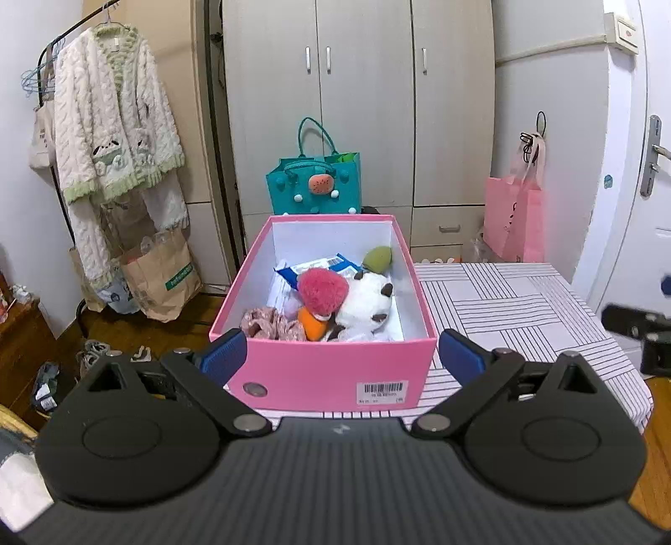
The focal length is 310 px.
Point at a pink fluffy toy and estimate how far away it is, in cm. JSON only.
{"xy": [323, 289], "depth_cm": 38.0}
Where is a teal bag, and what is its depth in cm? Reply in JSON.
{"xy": [315, 185], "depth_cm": 95.9}
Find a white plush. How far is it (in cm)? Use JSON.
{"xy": [369, 306], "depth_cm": 38.3}
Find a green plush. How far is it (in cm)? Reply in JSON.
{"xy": [378, 258], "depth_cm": 49.6}
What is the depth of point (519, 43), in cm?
78.9
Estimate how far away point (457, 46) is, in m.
0.927
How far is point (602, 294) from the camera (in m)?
0.666
